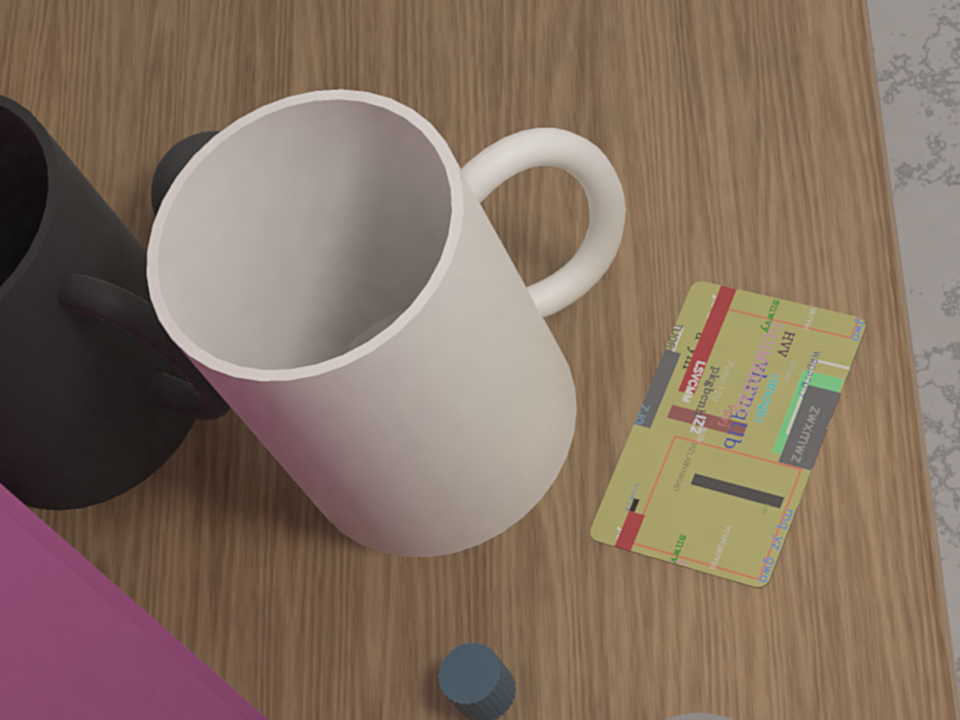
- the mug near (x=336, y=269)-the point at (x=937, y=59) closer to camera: The mug near (x=336, y=269).
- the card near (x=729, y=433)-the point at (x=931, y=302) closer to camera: The card near (x=729, y=433).
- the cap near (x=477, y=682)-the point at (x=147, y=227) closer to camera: The cap near (x=477, y=682).
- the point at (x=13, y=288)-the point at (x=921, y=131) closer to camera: The point at (x=13, y=288).
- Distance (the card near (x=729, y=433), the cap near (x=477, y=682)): 10.1 cm.
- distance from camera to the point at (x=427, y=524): 61.8 cm.
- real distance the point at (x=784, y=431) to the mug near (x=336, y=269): 13.8 cm.
